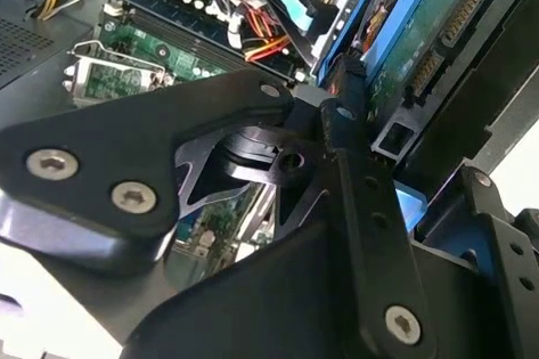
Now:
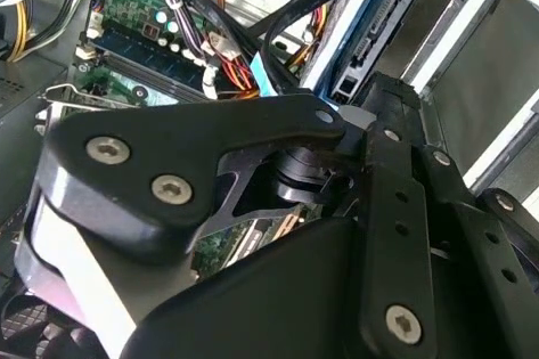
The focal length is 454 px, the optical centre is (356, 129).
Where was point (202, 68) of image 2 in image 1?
[225, 23]
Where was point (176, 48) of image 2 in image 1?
[199, 5]
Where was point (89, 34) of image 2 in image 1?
out of view
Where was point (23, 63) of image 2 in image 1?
[51, 22]
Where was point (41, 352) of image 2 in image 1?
hidden
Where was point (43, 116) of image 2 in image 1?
[71, 72]
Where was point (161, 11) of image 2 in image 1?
out of view
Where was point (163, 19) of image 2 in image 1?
out of view
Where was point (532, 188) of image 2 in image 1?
out of view
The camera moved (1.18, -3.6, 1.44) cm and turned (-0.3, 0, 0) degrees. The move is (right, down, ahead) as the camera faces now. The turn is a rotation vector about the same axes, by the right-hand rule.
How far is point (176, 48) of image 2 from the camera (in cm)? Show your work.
Match in image 1: (199, 5)
Lens distortion: small
With the camera's turn undone = (199, 5) rotated by (0.3, 0, 0) degrees = (199, 2)
Shift in y = 2 - 48 = -46 px
Pixels from centre = 2 - 129 = -127 px
Depth = (focal length * move down - pixels from centre * move ahead) / shift = (454 * (-3.6) - (-127) * 1.44) / (-46) = (-1634.4 - (-182.88)) / (-46) = -1451.52 / (-46) = 31.6 cm
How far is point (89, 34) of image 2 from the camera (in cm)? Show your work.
Match in image 1: out of view, so can't triangulate
Depth by eye ≈ 30.1 cm
